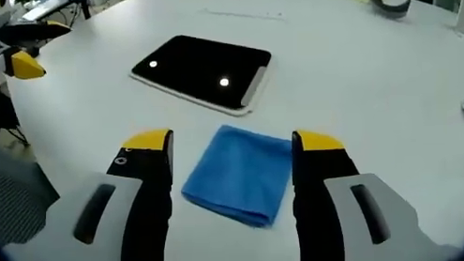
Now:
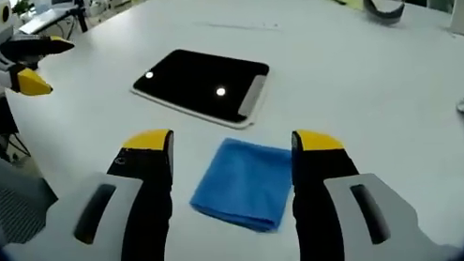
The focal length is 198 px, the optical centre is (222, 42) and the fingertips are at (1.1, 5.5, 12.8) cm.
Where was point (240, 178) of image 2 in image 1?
[236, 167]
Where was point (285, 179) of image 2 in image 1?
[284, 171]
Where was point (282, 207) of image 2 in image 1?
[279, 200]
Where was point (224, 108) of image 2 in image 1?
[223, 94]
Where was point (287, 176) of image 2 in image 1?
[286, 170]
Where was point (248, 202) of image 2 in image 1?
[243, 193]
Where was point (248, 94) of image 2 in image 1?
[251, 85]
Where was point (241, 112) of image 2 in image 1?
[243, 102]
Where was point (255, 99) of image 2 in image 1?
[255, 87]
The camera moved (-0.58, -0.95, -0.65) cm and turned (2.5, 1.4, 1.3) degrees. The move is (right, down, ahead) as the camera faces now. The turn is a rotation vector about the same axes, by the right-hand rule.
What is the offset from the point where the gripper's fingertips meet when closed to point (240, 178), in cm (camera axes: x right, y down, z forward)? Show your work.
Match in image 1: (236, 167)
Lens distortion: too large to triangulate
Depth ~ 17.8 cm
Right of the camera ~ 2.0 cm
Down from the camera ~ 14.8 cm
From the fingertips = (right, down, depth) - fingertips = (2.0, 14.8, 17.8) - (1.1, 5.5, 12.8) = (0.9, 9.3, 5.0) cm
Between the fingers? no
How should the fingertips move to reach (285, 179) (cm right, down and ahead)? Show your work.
Match in image 1: (284, 171)
Lens distortion: too large to triangulate
Depth ~ 16.7 cm
Right of the camera ~ 6.8 cm
Down from the camera ~ 14.6 cm
From the fingertips = (right, down, depth) - fingertips = (6.8, 14.6, 16.7) - (1.1, 5.5, 12.8) = (5.7, 9.1, 3.9) cm
Between the fingers? no
